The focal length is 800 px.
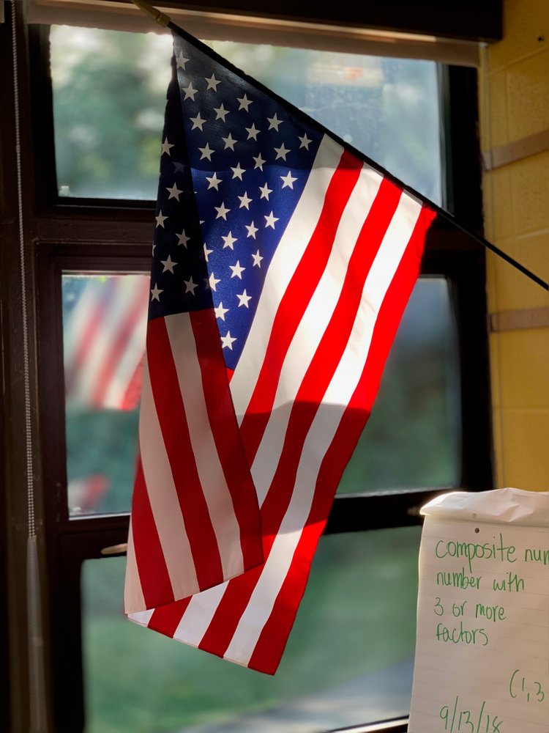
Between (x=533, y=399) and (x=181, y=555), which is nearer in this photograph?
(x=181, y=555)

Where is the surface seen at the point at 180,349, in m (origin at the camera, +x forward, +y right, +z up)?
(1.34, -0.16, 0.03)

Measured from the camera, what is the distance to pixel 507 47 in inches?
86.7

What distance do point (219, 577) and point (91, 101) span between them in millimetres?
1256

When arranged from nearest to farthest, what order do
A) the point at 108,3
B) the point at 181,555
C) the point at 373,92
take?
the point at 181,555
the point at 108,3
the point at 373,92

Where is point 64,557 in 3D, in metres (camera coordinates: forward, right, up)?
(1.90, -0.50, -0.45)

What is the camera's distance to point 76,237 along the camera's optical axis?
1.92 metres

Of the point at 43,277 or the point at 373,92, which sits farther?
the point at 373,92

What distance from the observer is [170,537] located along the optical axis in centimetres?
132

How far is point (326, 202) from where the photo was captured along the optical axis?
146 centimetres

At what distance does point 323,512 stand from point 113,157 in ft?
3.56

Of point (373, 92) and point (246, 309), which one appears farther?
point (373, 92)

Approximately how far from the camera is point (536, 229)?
7.02ft

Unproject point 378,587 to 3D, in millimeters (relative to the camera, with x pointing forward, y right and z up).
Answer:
(2203, 286, -609)

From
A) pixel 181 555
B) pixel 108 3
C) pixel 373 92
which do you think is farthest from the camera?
pixel 373 92

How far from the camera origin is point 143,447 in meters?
1.33

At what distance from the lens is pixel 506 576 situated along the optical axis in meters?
1.53

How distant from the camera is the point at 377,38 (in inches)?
83.9

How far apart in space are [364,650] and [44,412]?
3.53 feet

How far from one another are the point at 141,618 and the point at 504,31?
181cm

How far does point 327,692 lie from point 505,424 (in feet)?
2.90

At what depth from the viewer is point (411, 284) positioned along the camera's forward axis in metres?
1.50

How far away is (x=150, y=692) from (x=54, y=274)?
105 centimetres
